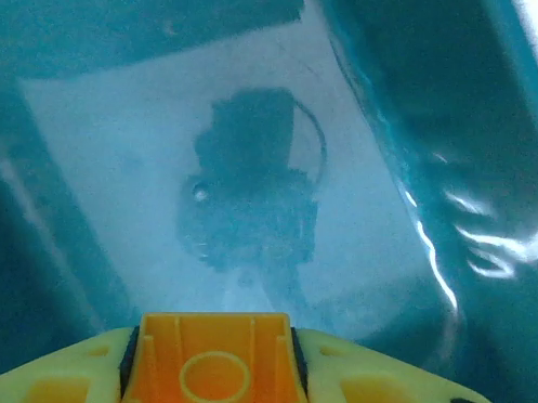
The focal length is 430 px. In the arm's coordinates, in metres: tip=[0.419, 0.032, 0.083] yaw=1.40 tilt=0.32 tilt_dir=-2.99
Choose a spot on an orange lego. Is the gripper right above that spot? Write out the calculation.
Orange lego: at (213, 387)
Spot straight below the gripper: (215, 352)
Gap right in the picture ≈ 0.000 m
Gap up in the picture ≈ -0.002 m
Picture right, in the arm's axes = (cos(yaw), sin(yaw)) = (cos(1.40), sin(1.40)) = (0.170, 0.985)
Picture up, in the arm's axes = (-sin(yaw), cos(yaw)) = (-0.985, 0.170)
Move = gap right × picture right + gap up × picture up = 0.000 × (0.170, 0.985) + (-0.002) × (-0.985, 0.170) = (0.002, 0.000) m
Target = tip + move = (0.419, 0.032) + (0.002, 0.000) = (0.421, 0.032) m
Distance to move = √(0.002² + 0.000²) = 0.002 m
Lined up (within 0.02 m)? 0.002 < 0.02, so yes
